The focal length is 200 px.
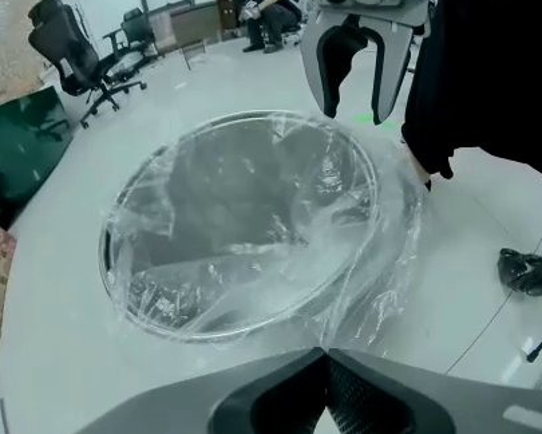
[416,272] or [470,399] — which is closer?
[470,399]

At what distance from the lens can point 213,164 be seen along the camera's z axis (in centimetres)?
26.1

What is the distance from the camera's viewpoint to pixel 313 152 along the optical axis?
23.8 centimetres

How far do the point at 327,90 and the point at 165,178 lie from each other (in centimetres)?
19.9

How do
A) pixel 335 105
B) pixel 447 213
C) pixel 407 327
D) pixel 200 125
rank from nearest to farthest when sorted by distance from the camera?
pixel 335 105 < pixel 200 125 < pixel 407 327 < pixel 447 213

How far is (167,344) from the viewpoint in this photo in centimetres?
36.7

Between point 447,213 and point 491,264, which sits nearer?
point 491,264

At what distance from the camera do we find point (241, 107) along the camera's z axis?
97.8cm

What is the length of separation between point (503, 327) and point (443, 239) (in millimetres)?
278

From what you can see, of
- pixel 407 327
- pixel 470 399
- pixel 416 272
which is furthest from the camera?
pixel 416 272

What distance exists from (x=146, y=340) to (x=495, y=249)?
931 mm

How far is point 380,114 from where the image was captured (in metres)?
0.178

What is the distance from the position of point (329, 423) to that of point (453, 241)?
518 mm

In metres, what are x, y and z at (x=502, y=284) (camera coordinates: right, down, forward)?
(0.580, 0.149, 0.282)

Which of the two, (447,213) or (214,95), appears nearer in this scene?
(447,213)

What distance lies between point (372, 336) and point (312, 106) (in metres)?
0.951

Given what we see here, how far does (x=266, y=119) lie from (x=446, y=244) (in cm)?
50.1

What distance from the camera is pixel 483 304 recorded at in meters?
0.273

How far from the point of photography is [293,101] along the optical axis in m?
0.957

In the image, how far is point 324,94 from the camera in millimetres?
204

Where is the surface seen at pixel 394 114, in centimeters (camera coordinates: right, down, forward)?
(54.4, -51.1, 81.1)

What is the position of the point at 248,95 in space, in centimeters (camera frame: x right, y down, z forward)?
(-14.4, -65.7, 107.8)

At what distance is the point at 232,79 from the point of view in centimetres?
133.3
